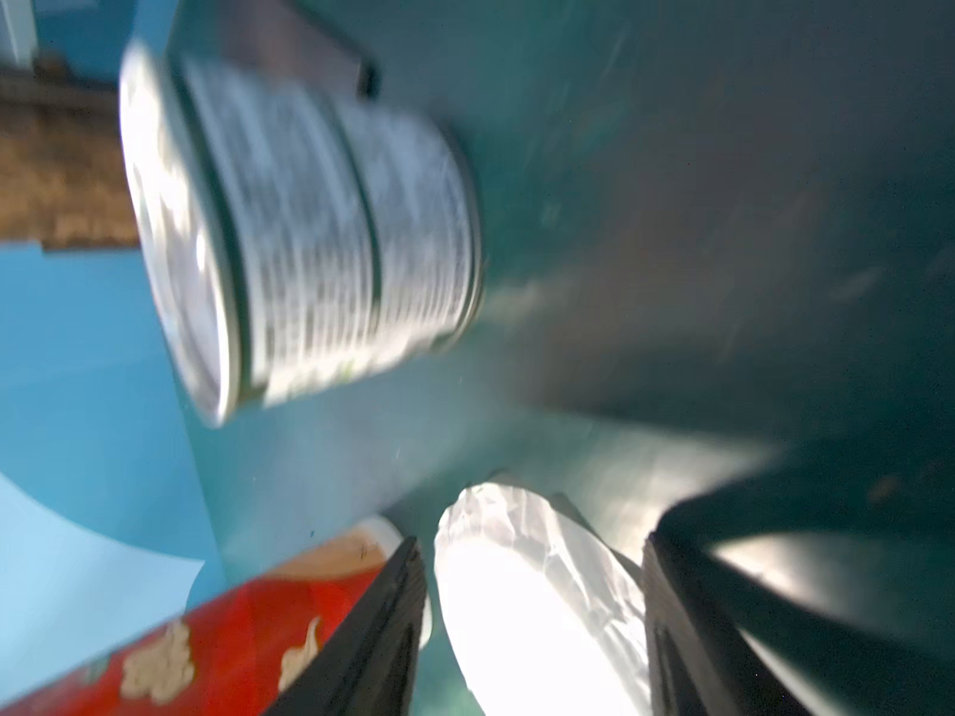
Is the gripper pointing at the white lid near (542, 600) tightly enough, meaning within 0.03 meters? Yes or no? Yes.
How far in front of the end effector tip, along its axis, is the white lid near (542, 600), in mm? Roughly 5 millimeters.
